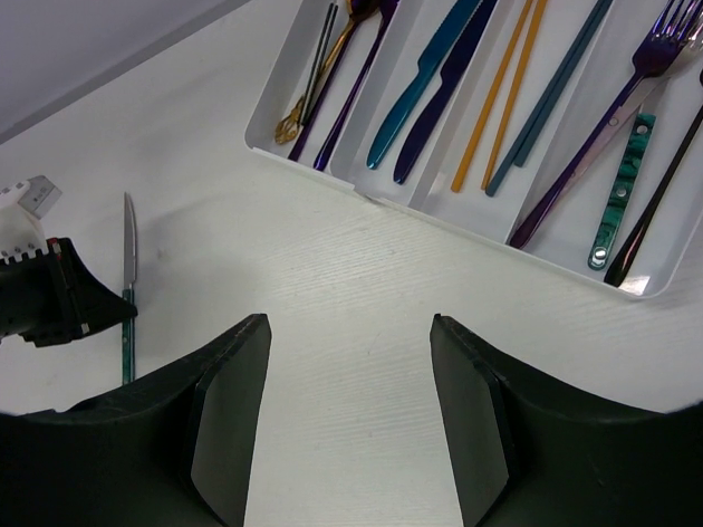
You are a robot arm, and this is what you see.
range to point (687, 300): 29.5 cm
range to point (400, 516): 35.3 cm
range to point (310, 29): 43.2 cm
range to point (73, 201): 57.2 cm
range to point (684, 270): 29.7 cm
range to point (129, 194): 52.9 cm
